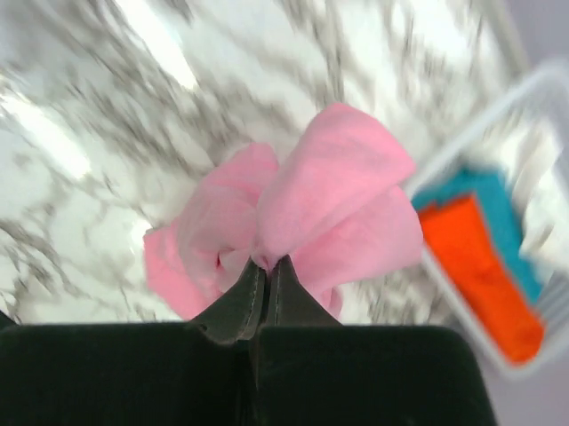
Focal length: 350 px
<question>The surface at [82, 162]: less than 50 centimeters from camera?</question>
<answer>yes</answer>
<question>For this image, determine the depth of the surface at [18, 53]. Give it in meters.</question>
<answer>0.356 meters</answer>
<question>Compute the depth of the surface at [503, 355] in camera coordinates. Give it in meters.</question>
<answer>0.465 meters</answer>
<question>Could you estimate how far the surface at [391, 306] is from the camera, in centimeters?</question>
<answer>52.9 centimeters</answer>
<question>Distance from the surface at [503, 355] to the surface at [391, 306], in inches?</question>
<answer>6.1 inches</answer>
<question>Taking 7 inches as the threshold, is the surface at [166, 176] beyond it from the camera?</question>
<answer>yes</answer>
